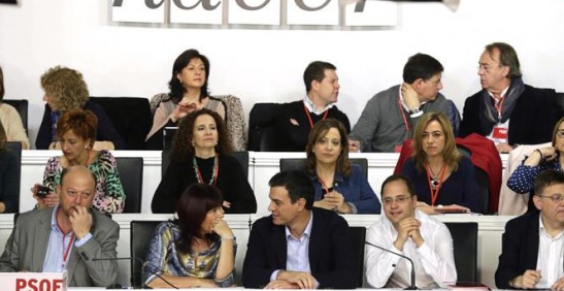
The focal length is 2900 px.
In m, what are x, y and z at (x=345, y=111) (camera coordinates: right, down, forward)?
(0.47, -0.25, 21.26)

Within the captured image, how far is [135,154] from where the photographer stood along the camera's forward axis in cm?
1735

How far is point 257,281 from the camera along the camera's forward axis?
13.8 metres

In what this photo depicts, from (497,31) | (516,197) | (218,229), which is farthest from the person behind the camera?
(497,31)

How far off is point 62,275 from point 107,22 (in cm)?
1019

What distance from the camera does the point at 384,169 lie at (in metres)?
17.4

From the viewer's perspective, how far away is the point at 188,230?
1393 centimetres

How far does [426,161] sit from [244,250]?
1.37m

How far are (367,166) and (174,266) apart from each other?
10.4ft

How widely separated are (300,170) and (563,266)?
2.11m

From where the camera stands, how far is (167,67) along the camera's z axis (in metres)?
21.1

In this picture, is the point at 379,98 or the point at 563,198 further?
the point at 379,98

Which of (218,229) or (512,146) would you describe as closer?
(218,229)

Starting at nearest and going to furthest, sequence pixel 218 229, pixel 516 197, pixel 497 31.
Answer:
1. pixel 218 229
2. pixel 516 197
3. pixel 497 31

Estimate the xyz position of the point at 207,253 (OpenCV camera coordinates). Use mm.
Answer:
(-359, 522, 14025)

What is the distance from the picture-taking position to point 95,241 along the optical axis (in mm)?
13967

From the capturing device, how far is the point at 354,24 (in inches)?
832

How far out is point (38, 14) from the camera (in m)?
21.1

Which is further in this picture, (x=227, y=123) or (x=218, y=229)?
(x=227, y=123)

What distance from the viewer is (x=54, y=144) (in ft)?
58.5

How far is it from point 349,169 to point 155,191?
4.16 ft

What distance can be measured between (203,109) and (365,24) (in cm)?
500

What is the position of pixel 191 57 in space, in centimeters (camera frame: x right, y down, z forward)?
(-57, -55, 1821)
